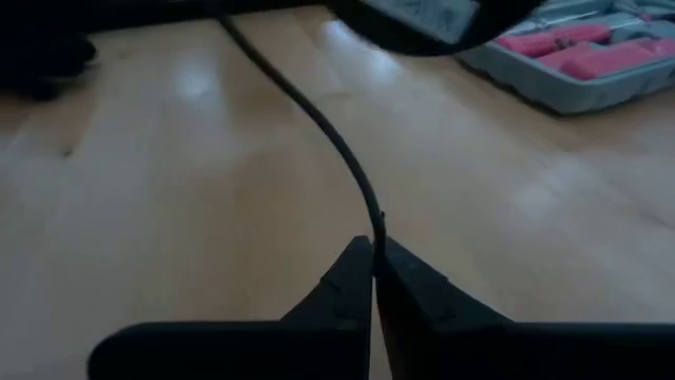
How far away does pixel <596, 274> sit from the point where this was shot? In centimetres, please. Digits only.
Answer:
12.7
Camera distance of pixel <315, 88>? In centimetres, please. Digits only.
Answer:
24.8
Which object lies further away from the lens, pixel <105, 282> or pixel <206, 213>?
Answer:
pixel <206, 213>
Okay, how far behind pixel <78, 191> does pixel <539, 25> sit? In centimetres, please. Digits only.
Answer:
10.0
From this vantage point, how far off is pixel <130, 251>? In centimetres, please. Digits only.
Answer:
14.2
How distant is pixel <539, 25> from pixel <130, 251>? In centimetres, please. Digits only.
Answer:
32.1
